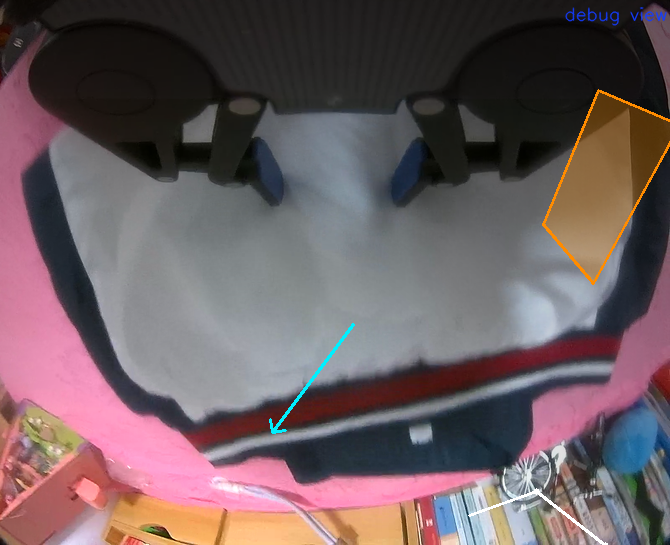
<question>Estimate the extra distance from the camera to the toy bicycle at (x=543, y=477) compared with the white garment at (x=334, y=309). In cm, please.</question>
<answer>6.5 centimetres more distance.</answer>
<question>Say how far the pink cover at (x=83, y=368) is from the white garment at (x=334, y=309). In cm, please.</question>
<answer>I get 28.6 centimetres.</answer>
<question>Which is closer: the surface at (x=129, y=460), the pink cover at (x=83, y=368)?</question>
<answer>Closer: the pink cover at (x=83, y=368)</answer>
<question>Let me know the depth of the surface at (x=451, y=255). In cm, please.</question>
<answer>Roughly 16.1 centimetres from the viewpoint.</answer>
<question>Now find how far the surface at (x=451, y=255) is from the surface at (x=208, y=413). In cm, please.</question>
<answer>Just about 18.1 centimetres.</answer>
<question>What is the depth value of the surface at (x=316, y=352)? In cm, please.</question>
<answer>About 17.6 centimetres from the camera.</answer>
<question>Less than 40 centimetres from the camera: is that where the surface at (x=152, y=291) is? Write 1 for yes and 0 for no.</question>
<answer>1</answer>
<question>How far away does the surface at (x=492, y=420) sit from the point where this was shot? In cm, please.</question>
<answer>17.8 centimetres.</answer>
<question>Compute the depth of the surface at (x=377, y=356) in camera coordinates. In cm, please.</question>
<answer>About 17.5 centimetres.</answer>
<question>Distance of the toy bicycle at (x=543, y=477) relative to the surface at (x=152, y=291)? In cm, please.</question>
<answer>Just about 41.5 centimetres.</answer>
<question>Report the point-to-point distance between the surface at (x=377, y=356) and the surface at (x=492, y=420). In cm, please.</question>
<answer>Around 9.8 centimetres, point to point.</answer>
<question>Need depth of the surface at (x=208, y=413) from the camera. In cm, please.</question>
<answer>Maybe 18.2 centimetres.</answer>
